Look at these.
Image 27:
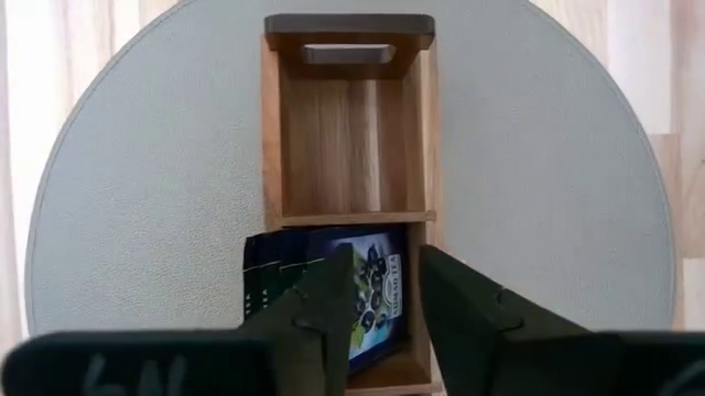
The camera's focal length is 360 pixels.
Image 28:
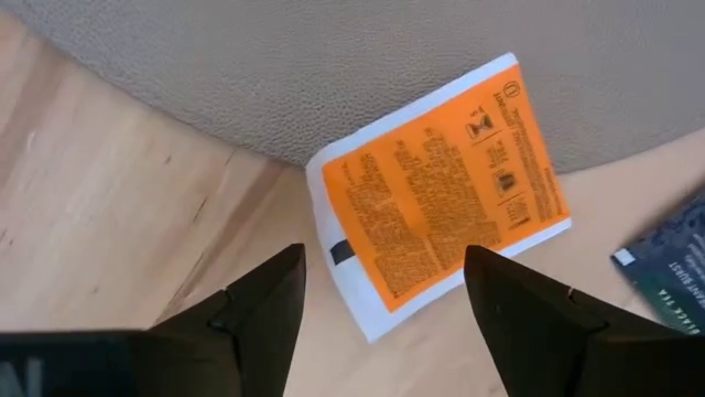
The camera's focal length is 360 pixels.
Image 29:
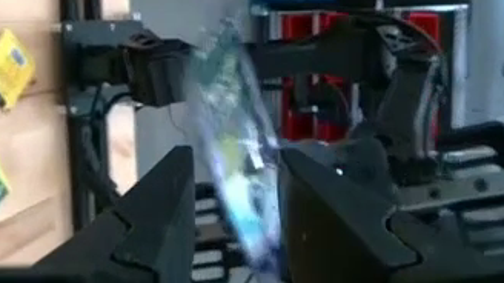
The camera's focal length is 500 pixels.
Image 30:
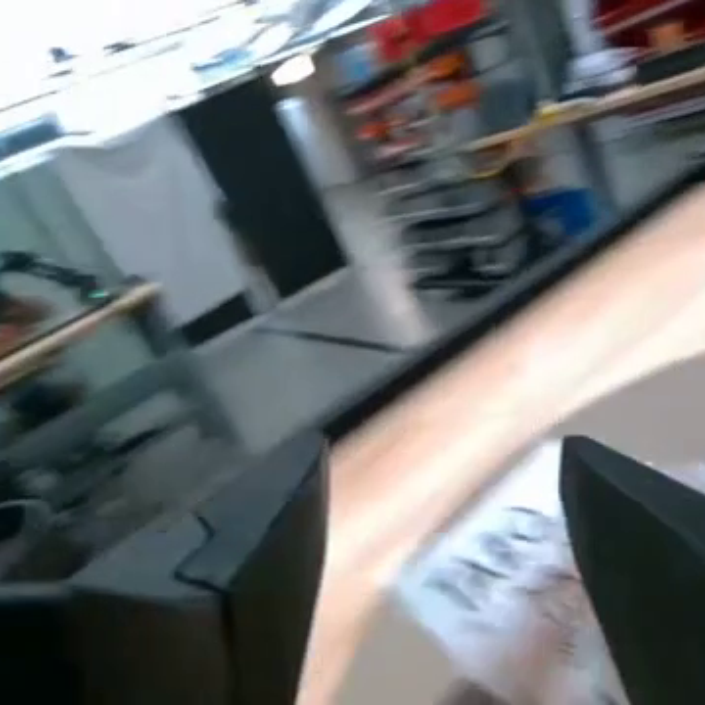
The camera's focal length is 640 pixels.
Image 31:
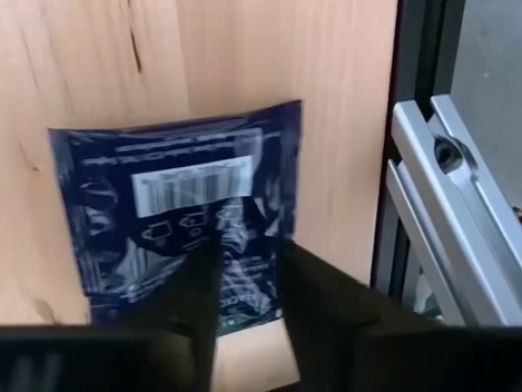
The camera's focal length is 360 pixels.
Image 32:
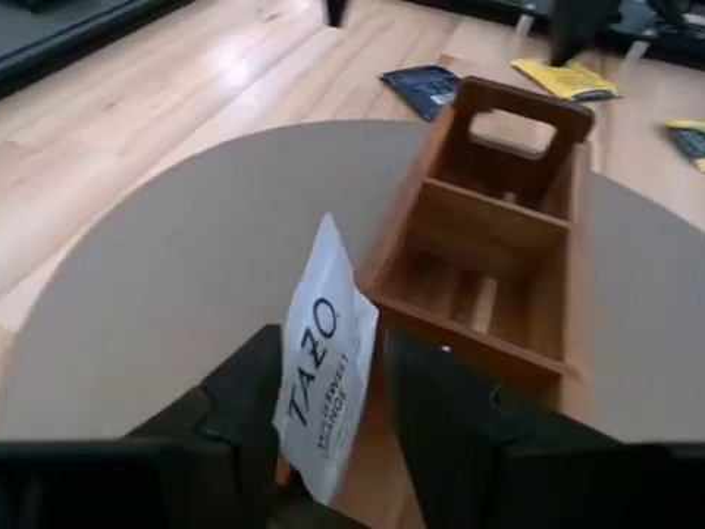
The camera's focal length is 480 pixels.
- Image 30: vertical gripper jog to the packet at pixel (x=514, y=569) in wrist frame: Down: 0.04 m
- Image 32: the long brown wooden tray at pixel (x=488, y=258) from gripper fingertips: 0.14 m
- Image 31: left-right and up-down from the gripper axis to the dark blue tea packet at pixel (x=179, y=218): Left: 0.02 m, up: 0.02 m
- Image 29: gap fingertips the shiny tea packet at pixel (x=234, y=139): 0.02 m
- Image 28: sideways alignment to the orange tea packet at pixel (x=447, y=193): Right: 0.02 m
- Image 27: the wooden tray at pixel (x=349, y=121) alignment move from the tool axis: Left: 0.01 m, up: 0.03 m
